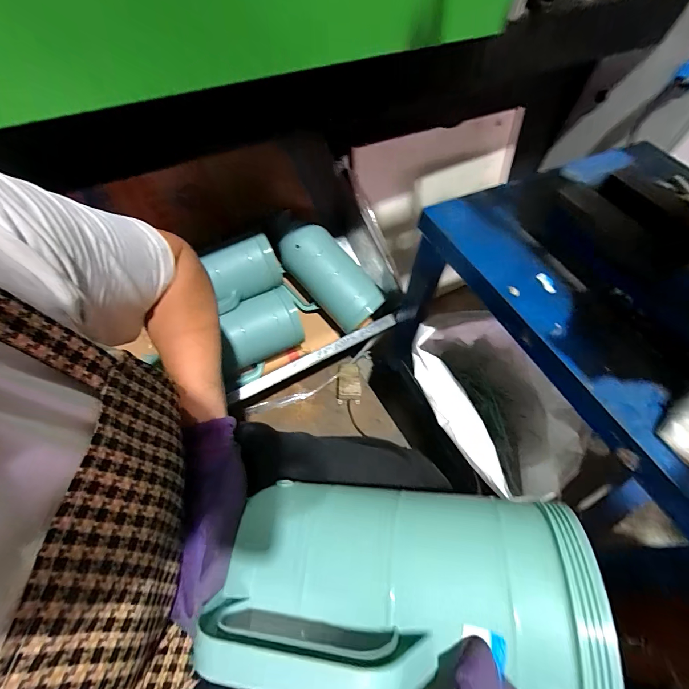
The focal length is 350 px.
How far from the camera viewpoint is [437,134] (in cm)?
86.2

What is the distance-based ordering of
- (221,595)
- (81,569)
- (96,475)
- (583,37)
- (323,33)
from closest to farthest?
(81,569)
(96,475)
(221,595)
(323,33)
(583,37)

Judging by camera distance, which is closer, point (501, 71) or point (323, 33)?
point (323, 33)

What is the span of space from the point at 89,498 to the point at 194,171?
34.34 inches

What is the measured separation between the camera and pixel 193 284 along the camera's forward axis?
0.42m

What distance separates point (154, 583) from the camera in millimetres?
248

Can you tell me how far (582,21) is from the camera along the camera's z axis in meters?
0.61

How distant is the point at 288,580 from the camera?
269 millimetres

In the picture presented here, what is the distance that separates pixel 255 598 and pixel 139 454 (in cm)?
14.2

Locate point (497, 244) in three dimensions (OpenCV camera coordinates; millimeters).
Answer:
(251, -163, 573)

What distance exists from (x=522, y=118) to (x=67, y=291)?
121.0 centimetres

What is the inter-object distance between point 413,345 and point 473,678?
1.889 feet

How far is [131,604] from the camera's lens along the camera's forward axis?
22.8 centimetres

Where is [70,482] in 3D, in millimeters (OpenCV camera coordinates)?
(-167, 84, 213)

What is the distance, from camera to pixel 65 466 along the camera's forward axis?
213 millimetres

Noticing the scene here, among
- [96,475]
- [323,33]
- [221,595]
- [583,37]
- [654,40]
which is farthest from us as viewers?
[654,40]

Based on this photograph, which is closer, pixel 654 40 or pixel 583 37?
pixel 583 37

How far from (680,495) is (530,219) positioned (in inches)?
16.83

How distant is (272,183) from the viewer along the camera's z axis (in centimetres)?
96.2

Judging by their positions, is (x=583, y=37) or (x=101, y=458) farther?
(x=583, y=37)

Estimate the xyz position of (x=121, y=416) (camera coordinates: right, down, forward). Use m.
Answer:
(-0.159, 0.052, 0.250)

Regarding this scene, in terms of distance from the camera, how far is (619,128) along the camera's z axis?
3.406ft

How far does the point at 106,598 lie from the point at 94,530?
0.04 m
